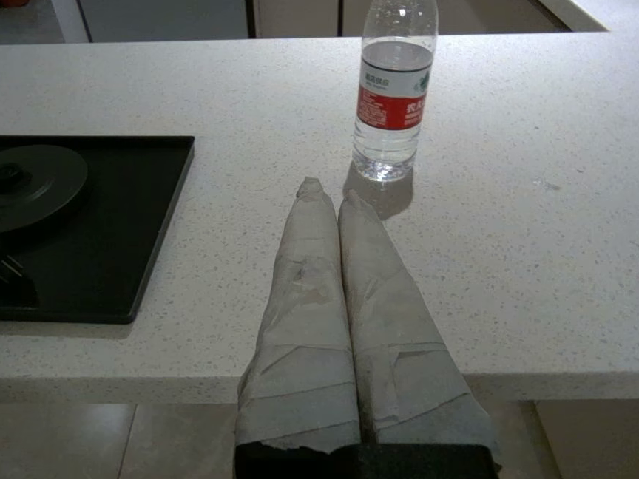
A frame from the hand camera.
From the viewpoint of this photo, the bottle at (393, 88) is 409 millimetres away.
Straight-line distance, the spot at pixel (533, 81) to the bottle at (393, 88): 310 millimetres.
The spot at pixel (83, 177) appears at a camera distance of 444 millimetres.
Comparing the spot at pixel (484, 364) and the spot at pixel (367, 148), the smaller distance from the camera belongs to the spot at pixel (484, 364).
In this image, the depth of the spot at pixel (533, 81) is roughly 621 millimetres.
The distance between the lens and the spot at pixel (31, 12) is 2772 millimetres.
